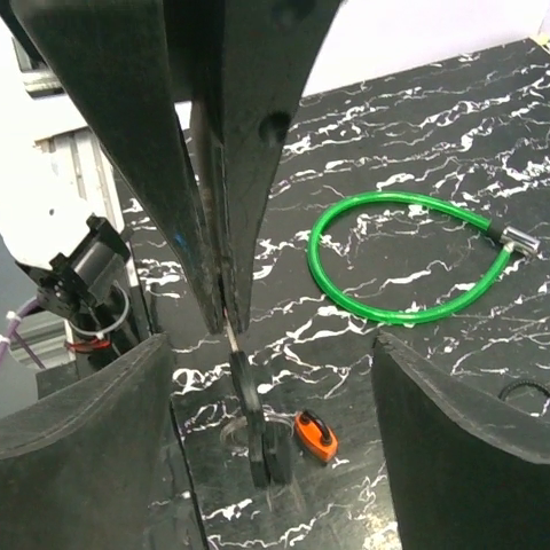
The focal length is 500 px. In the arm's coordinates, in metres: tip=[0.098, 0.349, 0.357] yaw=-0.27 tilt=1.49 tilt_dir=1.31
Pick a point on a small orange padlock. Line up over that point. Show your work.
Small orange padlock: at (314, 434)
Going straight down, the gripper lands at: (281, 529)
Offset right in the image ≈ 0.031 m
Offset up in the image ≈ 0.067 m
Image right, in the arm's axes = (cos(yaw), sin(yaw)) = (cos(-0.27), sin(-0.27)) = (0.964, -0.267)
Image up, in the arm's axes = (-sin(yaw), cos(yaw)) = (0.267, 0.964)
Move = offset right · image right + offset up · image up = 0.031 · (0.964, -0.267) + 0.067 · (0.267, 0.964) = (0.048, 0.056) m
New position = tip + move = (0.098, 0.349) + (0.048, 0.056) = (0.146, 0.405) m
Length of the move = √(0.048² + 0.056²) = 0.074 m
Lined up to begin with (within 0.02 m)? 0.074 ≥ 0.02, so no
